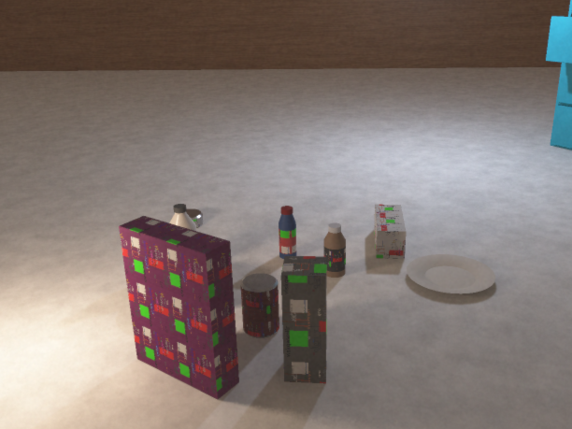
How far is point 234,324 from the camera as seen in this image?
1020 mm

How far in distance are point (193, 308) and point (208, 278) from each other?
0.077 m

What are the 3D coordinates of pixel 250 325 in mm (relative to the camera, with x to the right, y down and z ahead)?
(-71, 220, 1190)

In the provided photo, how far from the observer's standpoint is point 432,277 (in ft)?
4.630

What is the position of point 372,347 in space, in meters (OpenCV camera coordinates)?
(0.165, 0.254, 1.162)

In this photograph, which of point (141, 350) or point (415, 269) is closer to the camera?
point (141, 350)

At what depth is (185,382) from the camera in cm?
106.6

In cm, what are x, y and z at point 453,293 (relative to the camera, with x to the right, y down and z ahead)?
(36.1, 17.0, 131.9)

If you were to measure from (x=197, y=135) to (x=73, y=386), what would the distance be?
1.780 m

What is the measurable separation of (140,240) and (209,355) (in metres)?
0.225

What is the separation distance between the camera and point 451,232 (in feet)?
5.431

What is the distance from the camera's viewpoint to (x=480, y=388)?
3.427ft

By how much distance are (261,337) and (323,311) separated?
0.774ft

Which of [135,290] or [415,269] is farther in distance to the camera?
[415,269]

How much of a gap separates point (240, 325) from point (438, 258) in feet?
1.762

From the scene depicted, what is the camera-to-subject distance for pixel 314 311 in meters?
1.009

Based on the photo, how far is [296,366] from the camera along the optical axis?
1.053 m

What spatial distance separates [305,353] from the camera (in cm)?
104.2

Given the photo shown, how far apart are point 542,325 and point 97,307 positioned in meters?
0.931

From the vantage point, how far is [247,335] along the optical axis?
1.209 meters
